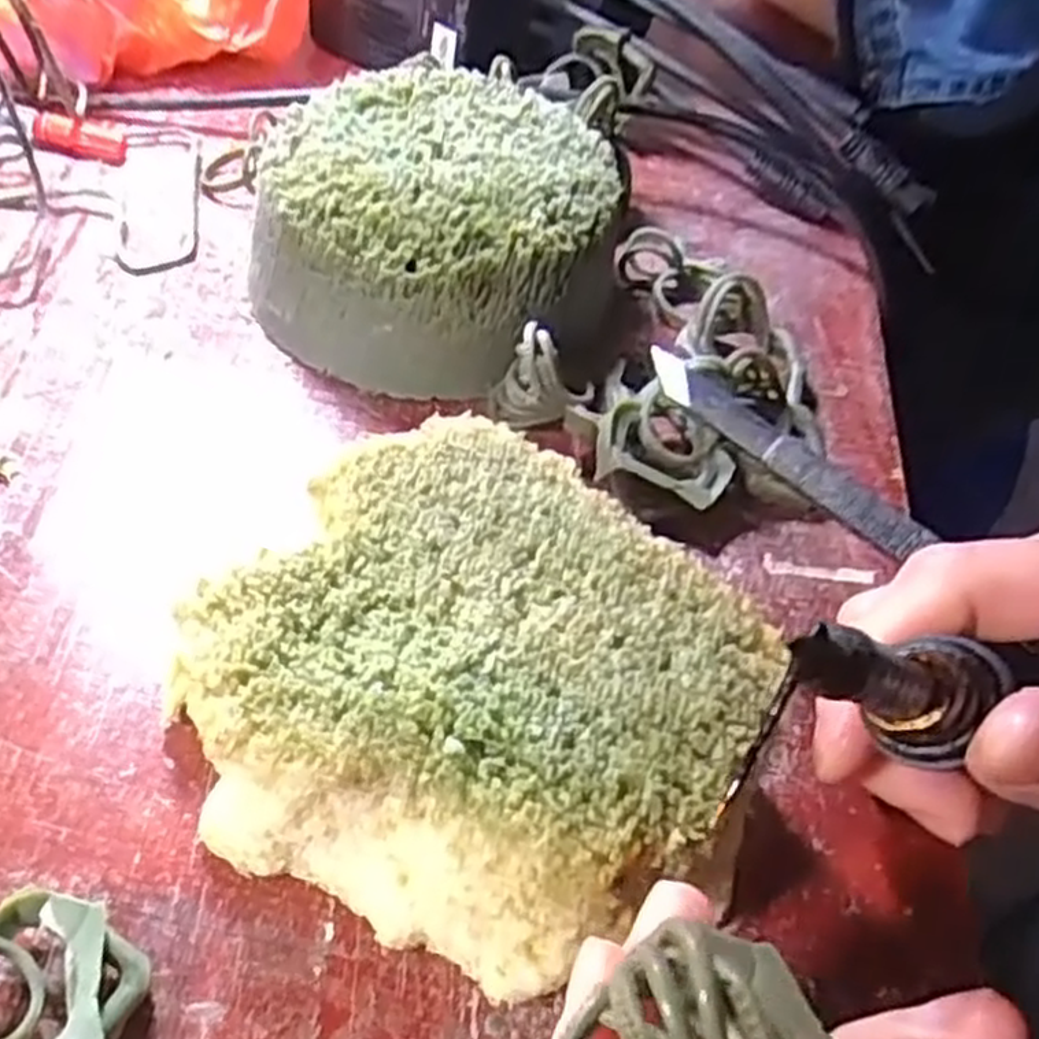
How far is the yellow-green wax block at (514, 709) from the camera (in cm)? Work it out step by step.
Endpoints: (195, 586), (735, 860)
Real size ≈ 12.4 cm
Apparent size = sqrt((735 - 195)^2 + (860 - 586)^2) = 606 px
Focal length ≈ 950 px
Depth = focal length * real size / apparent size = 950 * 12.4 / 606 = 19.4 cm
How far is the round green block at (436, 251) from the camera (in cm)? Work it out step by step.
Endpoints: (252, 224), (619, 224)
Real size ≈ 10.9 cm
Apparent size = 619 - 252 = 367 px
Depth = focal length * real size / apparent size = 950 * 10.9 / 367 = 28.2 cm
